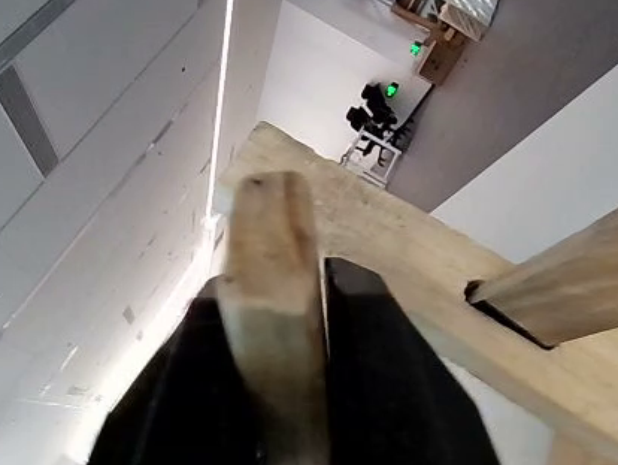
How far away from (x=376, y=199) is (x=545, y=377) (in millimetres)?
61

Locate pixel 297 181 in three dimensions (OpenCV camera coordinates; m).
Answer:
(-0.002, -0.010, 0.086)

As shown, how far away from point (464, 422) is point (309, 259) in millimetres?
30

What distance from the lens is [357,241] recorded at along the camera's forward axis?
121 millimetres

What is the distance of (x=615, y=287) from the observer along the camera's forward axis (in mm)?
102

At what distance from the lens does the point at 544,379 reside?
0.375 ft

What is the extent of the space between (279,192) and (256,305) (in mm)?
26

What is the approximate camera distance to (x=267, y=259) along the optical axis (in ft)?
0.22

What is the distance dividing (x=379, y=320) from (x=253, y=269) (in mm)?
21

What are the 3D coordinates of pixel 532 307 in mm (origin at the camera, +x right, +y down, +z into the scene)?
(53, 18, 112)

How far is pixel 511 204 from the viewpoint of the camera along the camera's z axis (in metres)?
0.48

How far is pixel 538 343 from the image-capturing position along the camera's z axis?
11.8 centimetres

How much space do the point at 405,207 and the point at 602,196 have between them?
297 mm

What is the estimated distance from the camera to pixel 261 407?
0.07 m

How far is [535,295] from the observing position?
0.11 meters

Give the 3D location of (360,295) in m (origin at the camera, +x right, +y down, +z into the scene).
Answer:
(0.008, 0.010, 0.074)

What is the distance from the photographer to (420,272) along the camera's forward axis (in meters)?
0.12
